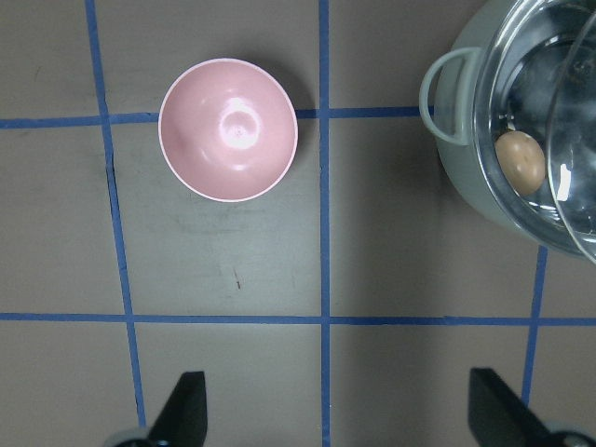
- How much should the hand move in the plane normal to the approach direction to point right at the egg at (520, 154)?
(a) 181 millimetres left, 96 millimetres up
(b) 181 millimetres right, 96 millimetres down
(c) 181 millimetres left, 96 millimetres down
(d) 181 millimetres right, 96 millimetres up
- (d) 181 millimetres right, 96 millimetres up
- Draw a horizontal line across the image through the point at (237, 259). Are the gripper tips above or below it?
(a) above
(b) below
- (b) below
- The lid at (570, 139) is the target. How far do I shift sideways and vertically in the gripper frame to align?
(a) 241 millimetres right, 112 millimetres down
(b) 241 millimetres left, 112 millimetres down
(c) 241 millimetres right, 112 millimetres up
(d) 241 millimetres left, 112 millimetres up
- (c) 241 millimetres right, 112 millimetres up
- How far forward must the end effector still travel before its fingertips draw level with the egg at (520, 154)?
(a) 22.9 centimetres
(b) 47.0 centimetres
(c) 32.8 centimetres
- (a) 22.9 centimetres
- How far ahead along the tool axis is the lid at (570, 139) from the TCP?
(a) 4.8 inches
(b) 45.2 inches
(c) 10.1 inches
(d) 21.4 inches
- (c) 10.1 inches
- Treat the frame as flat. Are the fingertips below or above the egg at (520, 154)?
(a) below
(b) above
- (a) below
